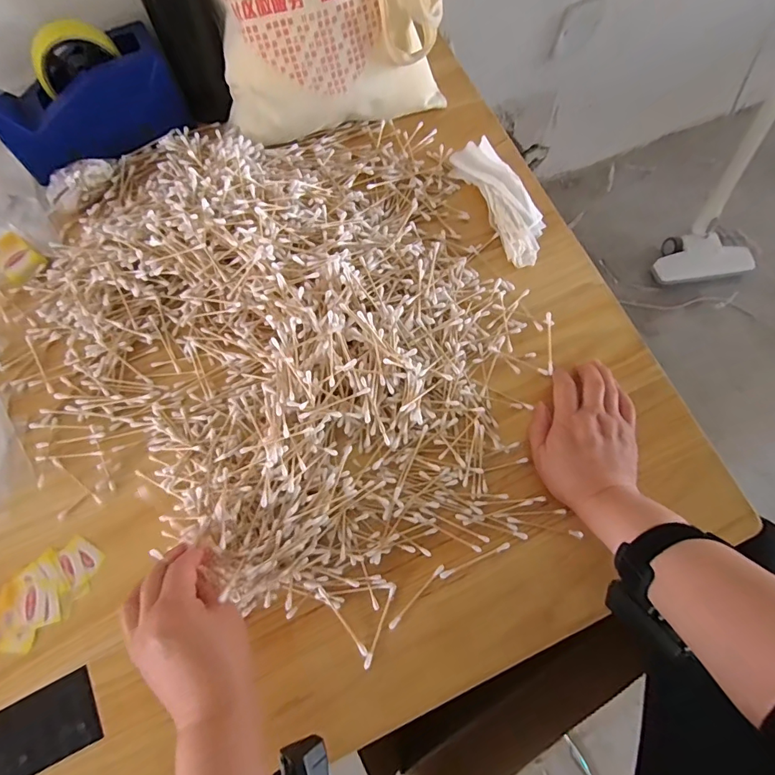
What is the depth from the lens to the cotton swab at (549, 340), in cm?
49.5
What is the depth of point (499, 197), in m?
0.51
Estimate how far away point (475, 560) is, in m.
0.42
